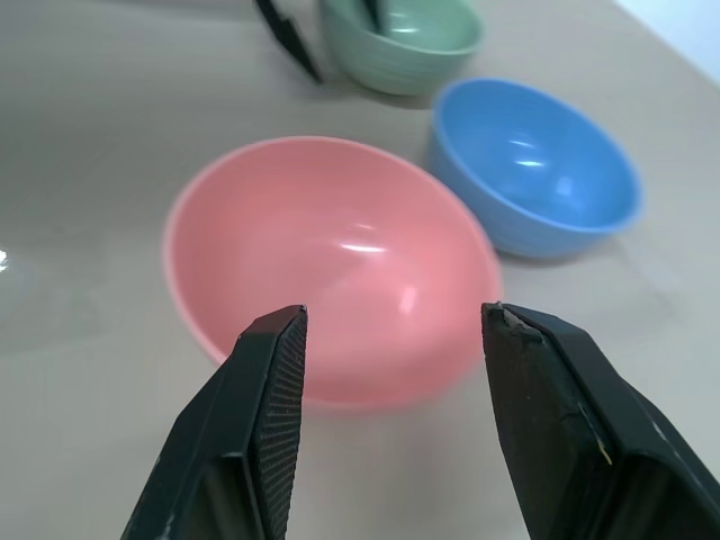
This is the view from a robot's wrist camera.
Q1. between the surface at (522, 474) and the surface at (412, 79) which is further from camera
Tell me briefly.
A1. The farther one is the surface at (412, 79).

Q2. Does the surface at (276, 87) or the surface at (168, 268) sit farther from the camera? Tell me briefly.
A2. The surface at (276, 87).

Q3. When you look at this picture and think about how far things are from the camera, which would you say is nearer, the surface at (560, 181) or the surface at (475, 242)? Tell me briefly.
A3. Should be the surface at (475, 242).

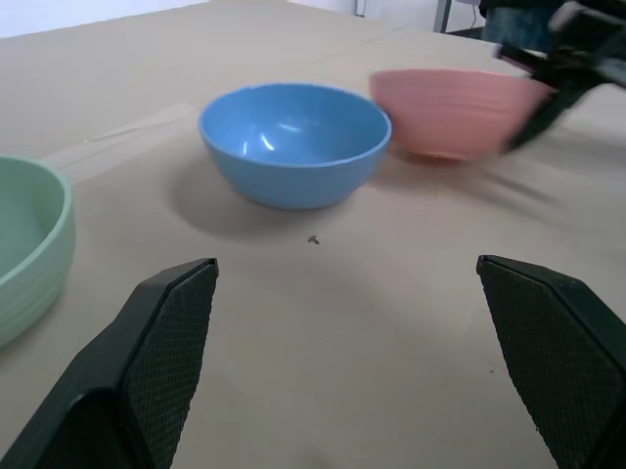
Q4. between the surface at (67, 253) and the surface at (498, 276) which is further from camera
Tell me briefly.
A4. The farther one is the surface at (67, 253).

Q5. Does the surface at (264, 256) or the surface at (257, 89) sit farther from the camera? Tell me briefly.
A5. The surface at (257, 89).

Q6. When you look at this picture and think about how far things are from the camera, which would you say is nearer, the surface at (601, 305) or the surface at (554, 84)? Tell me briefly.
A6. Should be the surface at (601, 305).

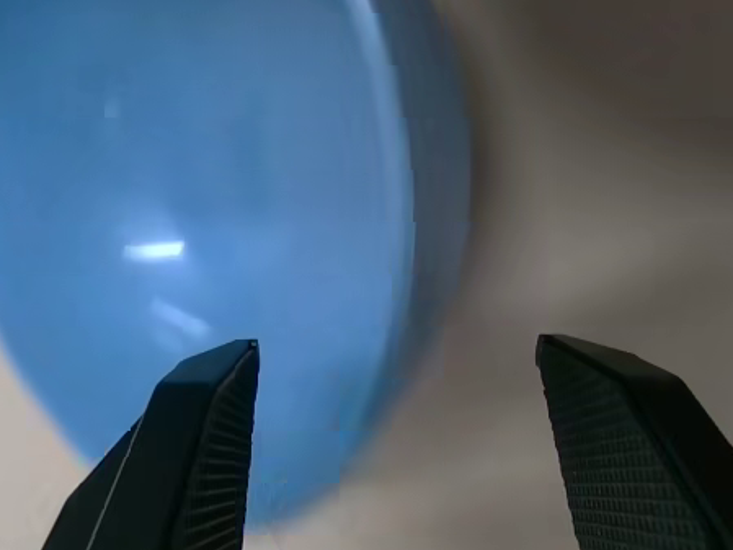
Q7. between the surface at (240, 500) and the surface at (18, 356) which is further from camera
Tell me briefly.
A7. The farther one is the surface at (18, 356).

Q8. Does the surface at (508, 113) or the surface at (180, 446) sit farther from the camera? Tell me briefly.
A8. The surface at (508, 113).

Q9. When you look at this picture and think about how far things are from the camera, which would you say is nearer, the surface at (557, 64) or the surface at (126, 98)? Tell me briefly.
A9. Should be the surface at (557, 64).

